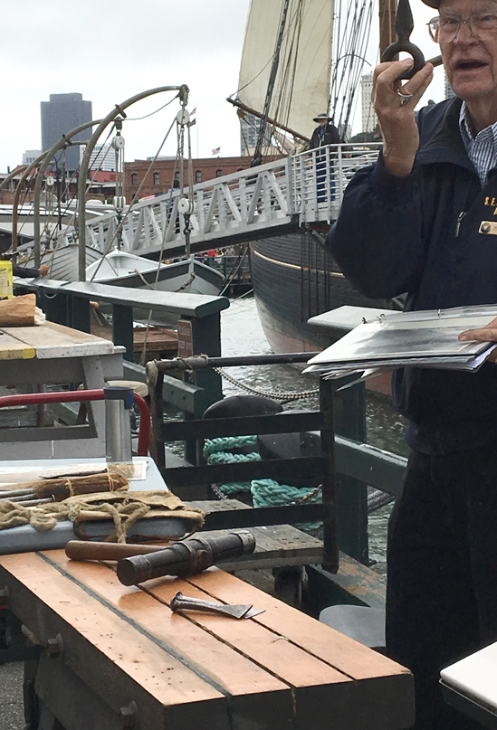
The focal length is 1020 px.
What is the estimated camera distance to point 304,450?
4.91 metres

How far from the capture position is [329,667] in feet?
5.31

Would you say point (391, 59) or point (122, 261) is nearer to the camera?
point (391, 59)

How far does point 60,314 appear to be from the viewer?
969 centimetres

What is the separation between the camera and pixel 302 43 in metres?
41.5

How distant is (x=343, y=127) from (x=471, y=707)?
33719 mm

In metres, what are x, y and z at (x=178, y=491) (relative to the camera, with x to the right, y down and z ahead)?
(-0.36, 0.65, 5.22)

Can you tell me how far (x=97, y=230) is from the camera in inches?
1203

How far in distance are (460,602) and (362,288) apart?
75cm

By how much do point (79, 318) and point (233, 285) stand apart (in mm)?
46088

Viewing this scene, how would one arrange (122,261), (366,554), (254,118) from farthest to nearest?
(254,118) > (122,261) > (366,554)

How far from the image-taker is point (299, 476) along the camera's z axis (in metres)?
3.86

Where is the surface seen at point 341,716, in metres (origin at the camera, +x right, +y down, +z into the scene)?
(0.14, 0.54, 1.57)

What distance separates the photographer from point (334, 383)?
12.4 ft

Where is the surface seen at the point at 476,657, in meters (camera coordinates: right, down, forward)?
(0.27, 0.35, 1.21)

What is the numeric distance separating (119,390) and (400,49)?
4.00 ft

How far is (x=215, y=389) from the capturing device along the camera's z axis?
17.8 ft

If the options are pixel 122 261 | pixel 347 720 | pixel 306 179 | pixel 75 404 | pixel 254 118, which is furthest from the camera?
pixel 254 118

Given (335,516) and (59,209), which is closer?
(335,516)

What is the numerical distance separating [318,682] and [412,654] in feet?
2.85

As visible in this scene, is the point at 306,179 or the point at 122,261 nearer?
the point at 122,261

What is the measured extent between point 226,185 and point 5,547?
23.0m

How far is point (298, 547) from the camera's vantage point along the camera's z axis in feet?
12.7
